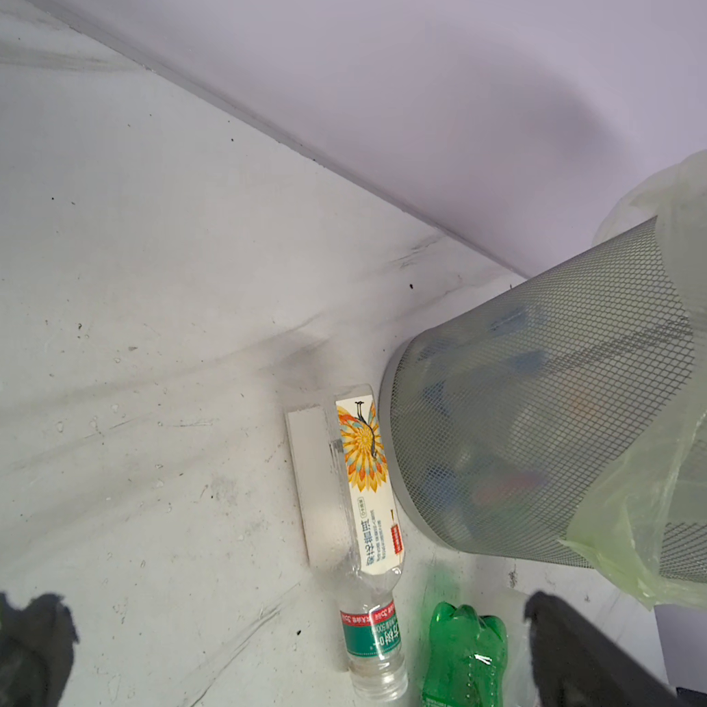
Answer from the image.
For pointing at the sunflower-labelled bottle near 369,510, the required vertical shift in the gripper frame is down.
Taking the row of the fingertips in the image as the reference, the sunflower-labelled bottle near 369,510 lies above it.
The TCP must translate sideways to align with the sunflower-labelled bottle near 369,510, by 4.4cm to the right.
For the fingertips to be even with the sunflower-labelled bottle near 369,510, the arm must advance 17.8cm.
